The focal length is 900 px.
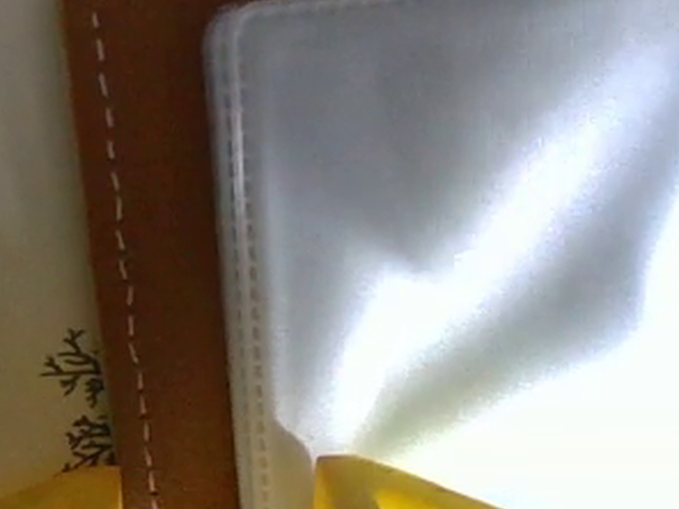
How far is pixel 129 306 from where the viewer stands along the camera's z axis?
86mm

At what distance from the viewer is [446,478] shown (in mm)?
109

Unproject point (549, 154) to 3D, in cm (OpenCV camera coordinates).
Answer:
(2.2, -1.1, 9.8)

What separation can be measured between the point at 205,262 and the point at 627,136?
4.8cm

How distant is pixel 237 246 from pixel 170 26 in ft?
0.072

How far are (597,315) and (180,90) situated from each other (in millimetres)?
57

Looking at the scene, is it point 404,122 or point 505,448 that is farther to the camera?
point 505,448

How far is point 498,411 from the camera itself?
108 mm

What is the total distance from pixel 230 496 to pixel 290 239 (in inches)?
1.17

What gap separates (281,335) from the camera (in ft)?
0.301

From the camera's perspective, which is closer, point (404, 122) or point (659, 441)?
point (404, 122)

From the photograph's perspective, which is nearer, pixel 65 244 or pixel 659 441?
pixel 65 244

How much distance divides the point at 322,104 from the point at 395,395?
1.35 inches

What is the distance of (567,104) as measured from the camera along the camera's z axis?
97 mm

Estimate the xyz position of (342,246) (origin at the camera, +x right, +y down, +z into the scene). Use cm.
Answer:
(0.0, -0.1, 9.1)

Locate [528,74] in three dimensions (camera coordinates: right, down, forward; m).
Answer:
(0.019, -0.018, 0.093)

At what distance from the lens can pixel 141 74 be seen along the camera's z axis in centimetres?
7.9

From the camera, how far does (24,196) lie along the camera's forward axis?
0.080 meters

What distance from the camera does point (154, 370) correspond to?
0.089 m

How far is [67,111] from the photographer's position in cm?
8.0

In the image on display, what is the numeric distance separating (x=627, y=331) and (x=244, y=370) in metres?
0.049
